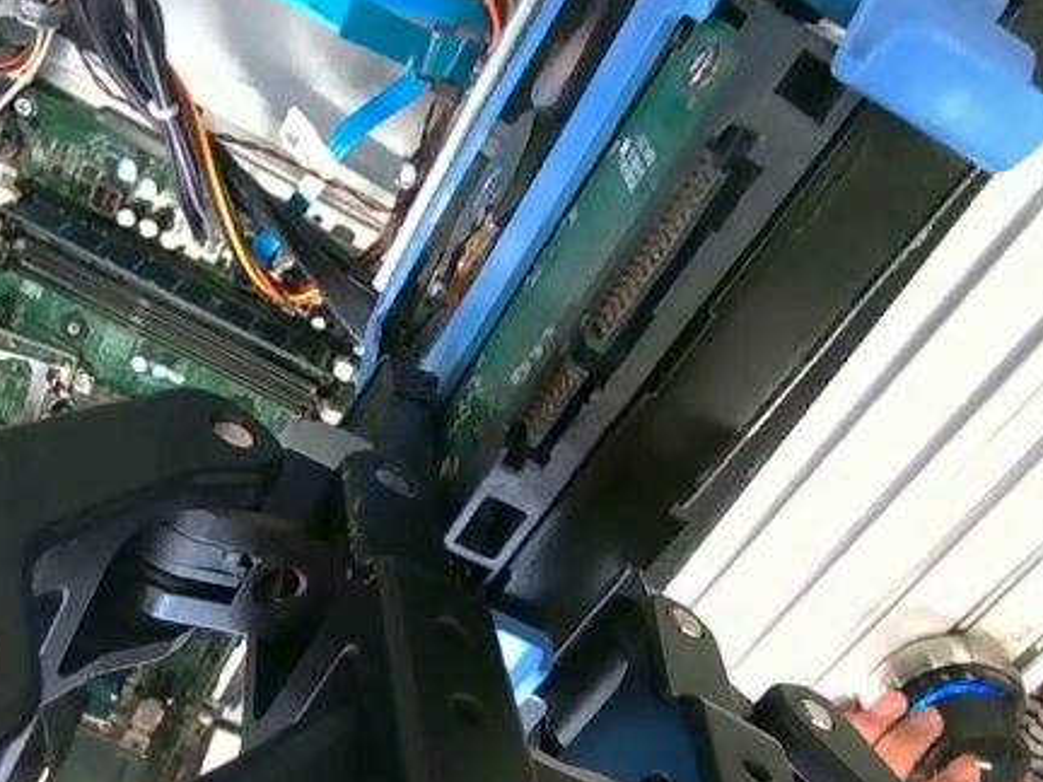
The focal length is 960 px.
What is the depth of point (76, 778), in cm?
42.6
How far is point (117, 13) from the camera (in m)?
0.28
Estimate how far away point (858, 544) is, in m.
0.45
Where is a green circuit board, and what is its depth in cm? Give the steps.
Position in the image: (648, 138)
Edge pixels: (466, 475), (736, 51)
Apparent size = sqrt((736 - 466)^2 + (475 - 51)^2) = 503 px
True size: about 6.1 cm
Depth = focal length * true size / apparent size = 960 * 6.1 / 503 = 11.6 cm
